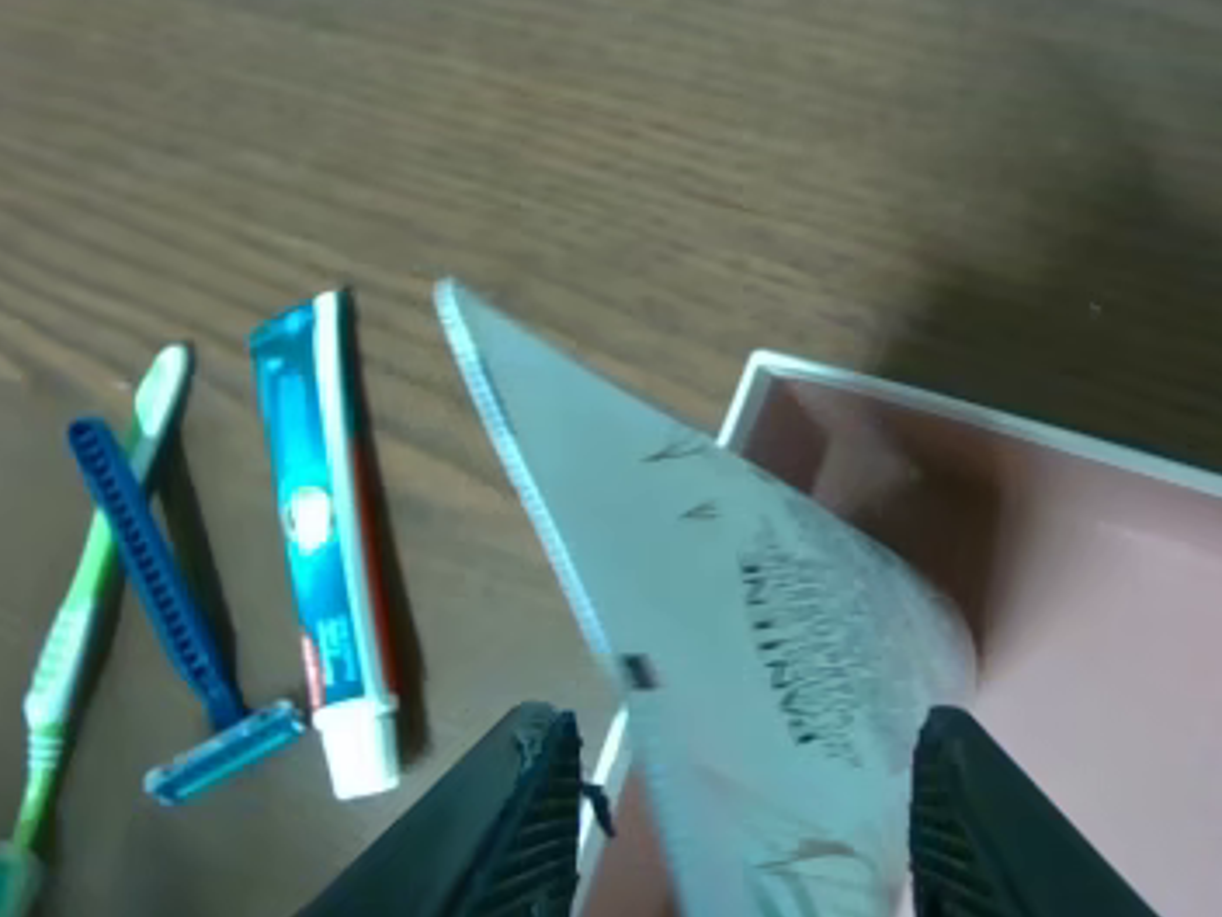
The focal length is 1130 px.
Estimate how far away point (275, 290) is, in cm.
35.3
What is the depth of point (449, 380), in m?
0.332
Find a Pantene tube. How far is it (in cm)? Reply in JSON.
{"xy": [300, 342], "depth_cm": 33.6}
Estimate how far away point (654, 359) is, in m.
0.319
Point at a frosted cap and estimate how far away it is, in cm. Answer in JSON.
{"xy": [352, 724], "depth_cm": 29.4}
